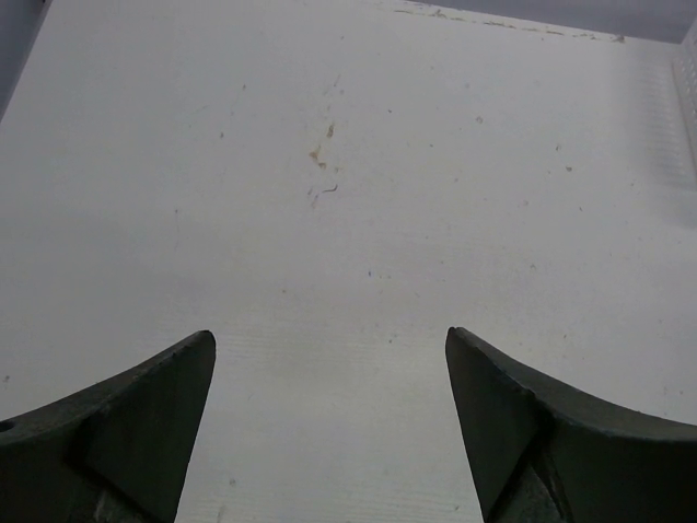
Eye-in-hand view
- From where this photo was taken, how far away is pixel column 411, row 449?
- 0.339 m.
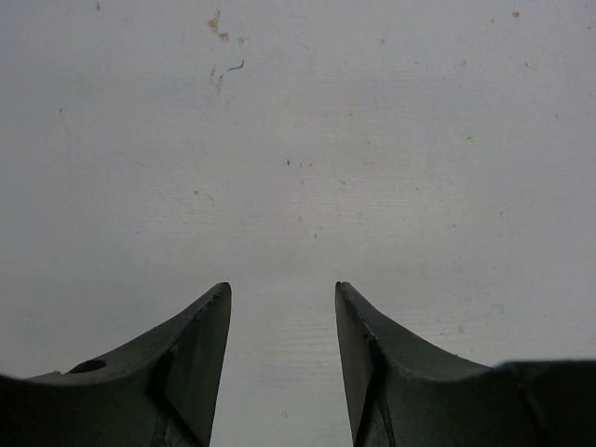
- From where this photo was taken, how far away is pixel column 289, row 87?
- 0.301 m.
